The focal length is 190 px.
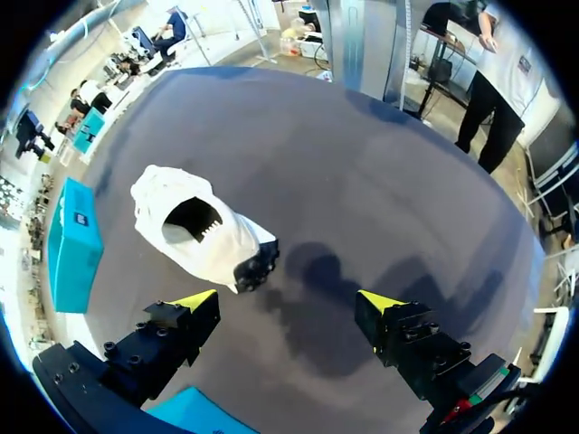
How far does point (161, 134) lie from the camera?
39.0cm

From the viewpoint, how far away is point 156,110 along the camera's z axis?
0.449 meters

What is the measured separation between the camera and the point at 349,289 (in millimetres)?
222

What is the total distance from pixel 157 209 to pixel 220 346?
0.208m

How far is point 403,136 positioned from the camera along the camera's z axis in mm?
271

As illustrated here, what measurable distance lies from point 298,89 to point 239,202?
279mm

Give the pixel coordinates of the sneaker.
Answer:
(204, 230)

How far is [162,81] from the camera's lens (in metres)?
0.547

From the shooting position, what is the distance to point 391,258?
223mm

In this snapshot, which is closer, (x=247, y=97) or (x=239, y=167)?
(x=239, y=167)

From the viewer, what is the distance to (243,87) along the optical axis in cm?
37.8

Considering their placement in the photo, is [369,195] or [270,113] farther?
[270,113]

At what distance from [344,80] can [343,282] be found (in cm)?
71.3

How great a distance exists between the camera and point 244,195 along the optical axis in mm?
285

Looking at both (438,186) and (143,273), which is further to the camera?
(143,273)

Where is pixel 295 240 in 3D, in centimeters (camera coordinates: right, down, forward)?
(1.0, 2.6, 25.2)

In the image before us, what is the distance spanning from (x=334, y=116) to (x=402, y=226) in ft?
0.734

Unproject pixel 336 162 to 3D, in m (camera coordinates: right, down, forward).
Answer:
(0.073, -0.090, 0.275)
